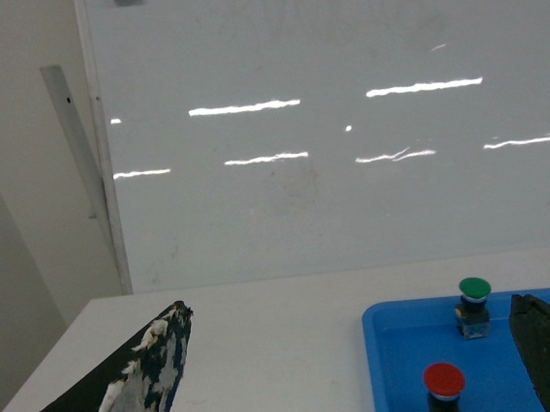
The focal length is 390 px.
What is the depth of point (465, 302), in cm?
48.6
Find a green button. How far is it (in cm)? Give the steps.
Location: (474, 287)
Edge pixels: (460, 288), (490, 288)
Span in the image = 490 − 460 = 30 px
Real span ≈ 3.5 cm
Depth = focal length × real span / span in the image = 390 × 3.5 / 30 = 45.5 cm
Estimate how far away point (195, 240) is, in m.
0.703
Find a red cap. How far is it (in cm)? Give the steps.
Location: (443, 379)
Edge pixels: (424, 380), (464, 380)
Span in the image = 464 − 424 = 40 px
Real span ≈ 3.6 cm
Depth = focal length × real span / span in the image = 390 × 3.6 / 40 = 35.1 cm
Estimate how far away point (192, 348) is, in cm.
55.0
